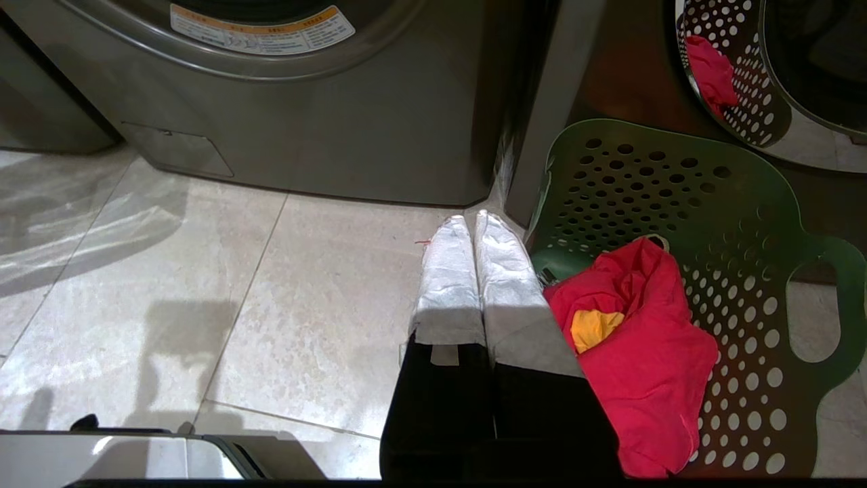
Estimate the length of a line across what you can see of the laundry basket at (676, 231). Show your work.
Real span ≈ 38.1 cm
Edges: (595, 119), (815, 425)
Span in the image = √((815 - 595)² + (425 - 119)²) = 377 px
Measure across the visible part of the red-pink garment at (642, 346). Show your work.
Real span ≈ 30.2 cm
Edges: (601, 254), (691, 454)
Span in the image = √((691 - 601)² + (454 - 254)²) = 219 px
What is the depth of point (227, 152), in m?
0.774
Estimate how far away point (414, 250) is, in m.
0.819
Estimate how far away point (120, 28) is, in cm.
58.0
